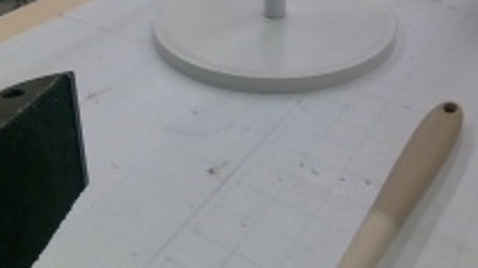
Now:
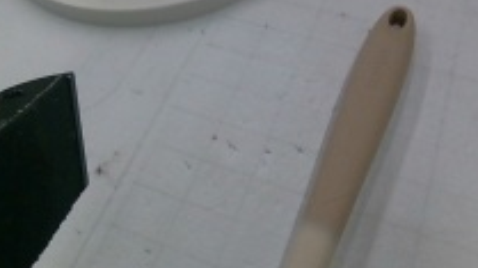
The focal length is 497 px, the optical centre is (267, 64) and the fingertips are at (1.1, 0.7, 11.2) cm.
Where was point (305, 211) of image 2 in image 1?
[372, 208]
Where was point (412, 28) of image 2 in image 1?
[461, 117]
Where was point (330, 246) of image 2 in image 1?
[391, 232]
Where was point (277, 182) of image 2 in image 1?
[349, 199]
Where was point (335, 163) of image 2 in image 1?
[397, 182]
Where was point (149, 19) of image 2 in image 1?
[259, 88]
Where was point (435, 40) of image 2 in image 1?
out of view
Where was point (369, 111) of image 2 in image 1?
[425, 157]
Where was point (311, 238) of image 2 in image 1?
[378, 221]
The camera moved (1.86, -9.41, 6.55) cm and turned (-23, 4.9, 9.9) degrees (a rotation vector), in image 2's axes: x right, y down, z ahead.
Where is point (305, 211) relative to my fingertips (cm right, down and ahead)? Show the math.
In image 1: (372, 208)
Lens distortion: small
Without the rotation = (372, 208) rotated by (23, -4.9, -9.9) degrees = (331, -11)
Disparity in y = -11 - 211 = -222 px
Pixels from centre = -11 - 64 = -75 px
Depth = (focal length * move down - pixels from centre * move ahead) / disparity = (497 * (-9.41) - (-75) * 6.55) / (-222) = (-4676.77 - (-491.25)) / (-222) = -4185.52 / (-222) = 18.9 cm
Right of the camera = (x - centre x) * depth / focal length = (305 - 267) * 18.9 / 497 = 1.4 cm
Down from the camera = (y - centre y) * depth / focal length = (211 - 64) * 18.9 / 497 = 5.6 cm
Offset = (right, down, depth) - fingertips = (1.4, 5.6, 18.9) - (1.1, 0.7, 11.2) = (0.3, 4.9, 7.7) cm
Is that point where the fingertips would close? no
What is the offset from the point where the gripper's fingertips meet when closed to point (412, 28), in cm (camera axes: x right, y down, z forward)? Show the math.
In image 1: (461, 117)
Lens distortion: small
Without the rotation = (461, 117) rotated by (23, -4.9, -9.9) degrees = (410, -117)
Disparity in y = -117 - 28 = -145 px
Pixels from centre = -117 - 64 = -181 px
Depth = (focal length * move down - pixels from centre * move ahead) / disparity = (497 * (-9.41) - (-181) * 6.55) / (-145) = (-4676.77 - (-1185.55)) / (-145) = -3491.22 / (-145) = 24.1 cm
Right of the camera = (x - centre x) * depth / focal length = (412 - 267) * 24.1 / 497 = 7.0 cm
Down from the camera = (y - centre y) * depth / focal length = (28 - 64) * 24.1 / 497 = -1.7 cm
Offset = (right, down, depth) - fingertips = (7.0, -1.7, 24.1) - (1.1, 0.7, 11.2) = (5.9, -2.4, 12.9) cm
Is that point where the fingertips would close? no
